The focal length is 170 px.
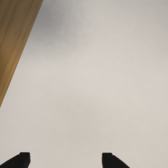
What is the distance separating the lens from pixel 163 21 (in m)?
0.251

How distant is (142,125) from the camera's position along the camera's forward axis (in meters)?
0.282

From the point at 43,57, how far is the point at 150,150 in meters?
0.233

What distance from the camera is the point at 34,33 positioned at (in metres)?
0.248

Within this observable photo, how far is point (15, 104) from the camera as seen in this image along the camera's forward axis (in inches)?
10.54

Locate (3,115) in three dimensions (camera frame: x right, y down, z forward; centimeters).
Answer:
(-12.8, 4.9, 27.0)

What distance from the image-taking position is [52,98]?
268 millimetres

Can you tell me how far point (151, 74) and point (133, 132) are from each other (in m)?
0.099

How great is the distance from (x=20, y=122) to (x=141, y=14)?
24.8 centimetres

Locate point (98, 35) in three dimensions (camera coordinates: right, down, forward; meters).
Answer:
(0.021, -0.071, 0.252)

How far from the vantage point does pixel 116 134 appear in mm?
283

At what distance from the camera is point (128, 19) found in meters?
0.249

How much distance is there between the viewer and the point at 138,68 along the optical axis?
263mm

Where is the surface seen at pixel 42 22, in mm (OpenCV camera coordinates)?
(-60, -88, 246)

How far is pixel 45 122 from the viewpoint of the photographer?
275 millimetres
